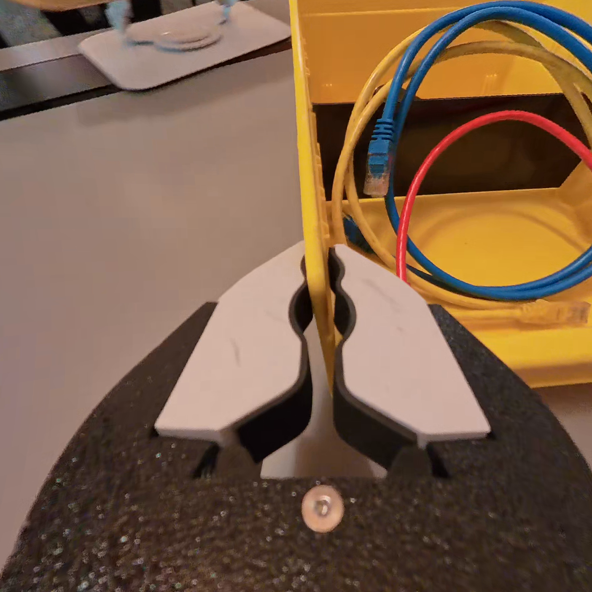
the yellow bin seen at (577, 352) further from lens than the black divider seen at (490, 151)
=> Nope.
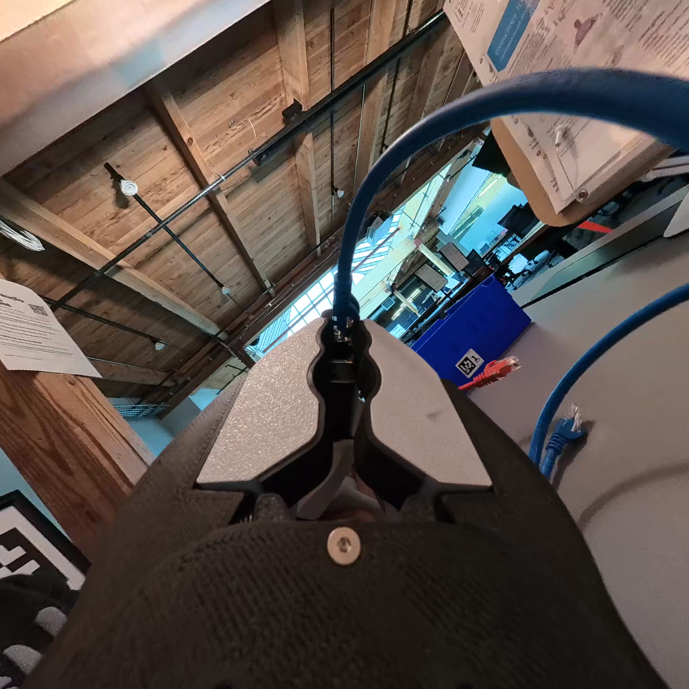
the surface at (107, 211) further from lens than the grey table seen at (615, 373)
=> Yep.
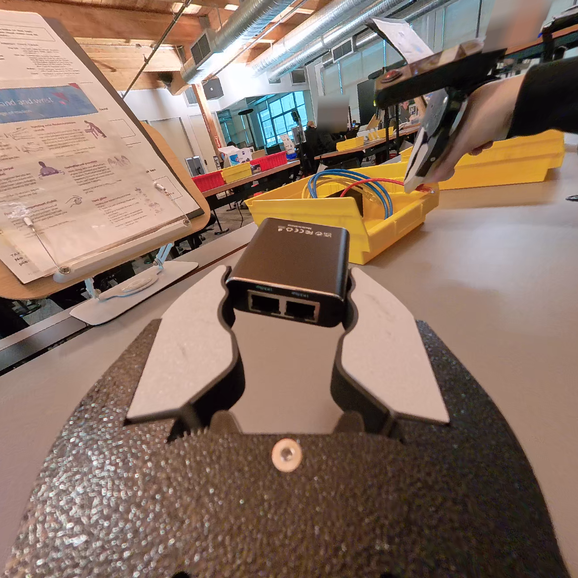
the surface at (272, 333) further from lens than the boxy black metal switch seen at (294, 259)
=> Yep.
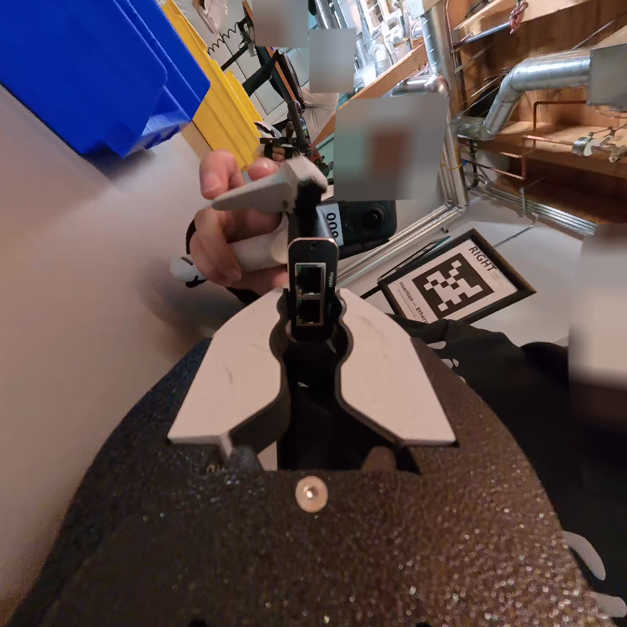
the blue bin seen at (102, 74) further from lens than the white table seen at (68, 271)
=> Yep.
